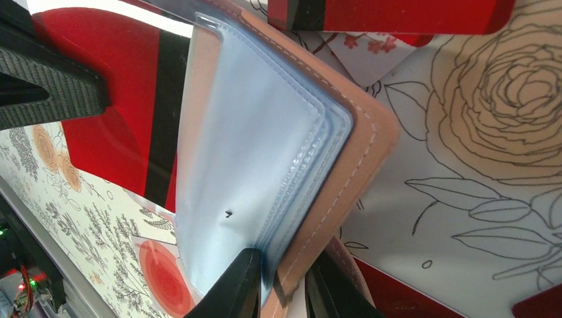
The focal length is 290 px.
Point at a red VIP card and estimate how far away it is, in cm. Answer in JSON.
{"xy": [434, 16], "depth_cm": 5.6}
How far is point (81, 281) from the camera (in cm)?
27.4
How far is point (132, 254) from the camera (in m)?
0.19
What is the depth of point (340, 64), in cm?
7.1
